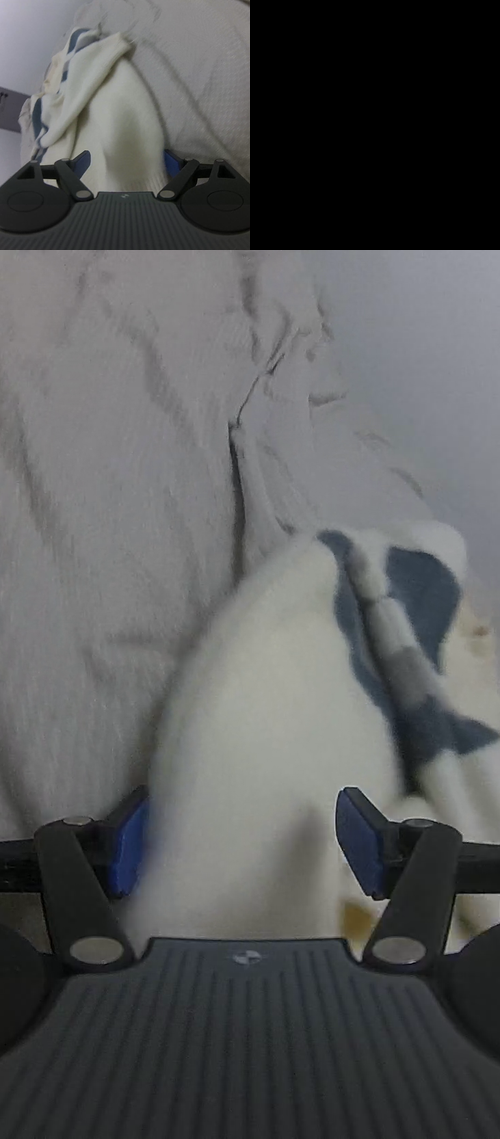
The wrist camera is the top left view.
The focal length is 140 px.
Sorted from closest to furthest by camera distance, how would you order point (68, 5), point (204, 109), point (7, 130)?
1. point (204, 109)
2. point (68, 5)
3. point (7, 130)

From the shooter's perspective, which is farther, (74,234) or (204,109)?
(204,109)

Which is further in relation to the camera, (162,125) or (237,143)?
(162,125)

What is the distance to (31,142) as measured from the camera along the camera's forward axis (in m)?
0.604

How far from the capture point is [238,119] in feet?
0.334

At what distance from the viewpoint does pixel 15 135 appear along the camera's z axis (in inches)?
67.11

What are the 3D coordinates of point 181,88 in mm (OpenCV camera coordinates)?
(65, -41, 150)

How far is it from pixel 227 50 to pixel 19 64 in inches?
59.05

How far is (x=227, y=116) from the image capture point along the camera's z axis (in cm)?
11.0

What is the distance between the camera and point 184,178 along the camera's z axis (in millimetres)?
68

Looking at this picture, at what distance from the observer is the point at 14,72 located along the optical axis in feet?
3.362

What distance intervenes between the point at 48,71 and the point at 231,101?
0.860 m

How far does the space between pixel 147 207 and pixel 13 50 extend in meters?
1.447

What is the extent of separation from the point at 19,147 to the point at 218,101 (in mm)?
2298

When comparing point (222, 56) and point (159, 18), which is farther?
point (159, 18)

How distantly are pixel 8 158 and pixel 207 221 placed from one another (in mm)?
2204

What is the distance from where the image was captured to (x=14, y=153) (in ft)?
5.094

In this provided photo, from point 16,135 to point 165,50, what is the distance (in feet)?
7.657

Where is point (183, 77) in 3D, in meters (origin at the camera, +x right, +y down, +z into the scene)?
(0.069, -0.055, 0.150)

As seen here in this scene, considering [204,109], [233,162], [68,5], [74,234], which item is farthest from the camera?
[68,5]

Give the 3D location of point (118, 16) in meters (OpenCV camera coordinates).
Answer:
(-0.016, -0.281, 0.289)

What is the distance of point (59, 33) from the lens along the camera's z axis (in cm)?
90.9

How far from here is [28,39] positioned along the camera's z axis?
829mm
